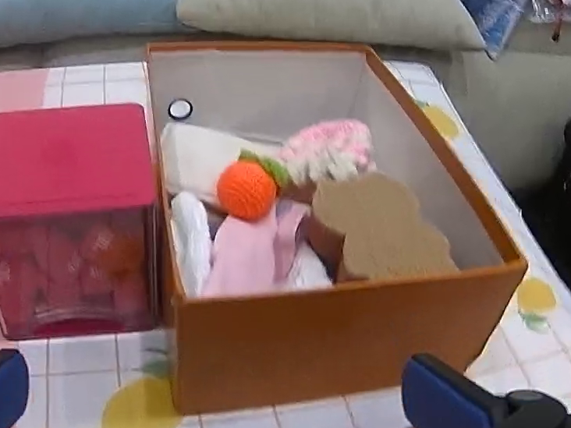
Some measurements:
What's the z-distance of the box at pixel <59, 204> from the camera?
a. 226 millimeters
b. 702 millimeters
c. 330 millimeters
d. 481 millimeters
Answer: c
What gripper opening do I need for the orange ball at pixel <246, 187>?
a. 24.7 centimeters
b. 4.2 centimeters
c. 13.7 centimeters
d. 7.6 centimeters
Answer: b
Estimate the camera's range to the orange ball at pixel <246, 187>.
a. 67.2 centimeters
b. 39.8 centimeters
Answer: b
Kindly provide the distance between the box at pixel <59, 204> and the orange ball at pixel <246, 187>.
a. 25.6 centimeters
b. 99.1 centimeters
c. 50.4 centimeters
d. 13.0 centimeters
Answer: d
